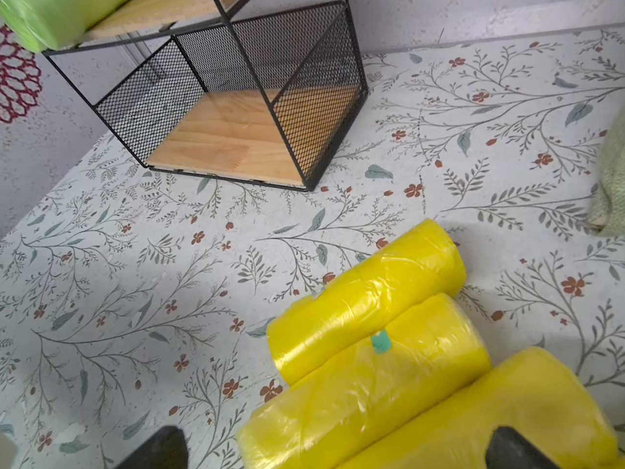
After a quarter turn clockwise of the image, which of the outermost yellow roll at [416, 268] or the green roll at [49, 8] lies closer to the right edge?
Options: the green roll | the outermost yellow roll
the green roll
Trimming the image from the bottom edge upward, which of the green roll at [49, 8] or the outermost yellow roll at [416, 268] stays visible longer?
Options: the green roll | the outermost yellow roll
the green roll
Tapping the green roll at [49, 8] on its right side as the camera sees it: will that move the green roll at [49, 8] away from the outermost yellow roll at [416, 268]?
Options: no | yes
yes
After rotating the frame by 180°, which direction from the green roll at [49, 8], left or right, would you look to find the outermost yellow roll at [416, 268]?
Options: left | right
left
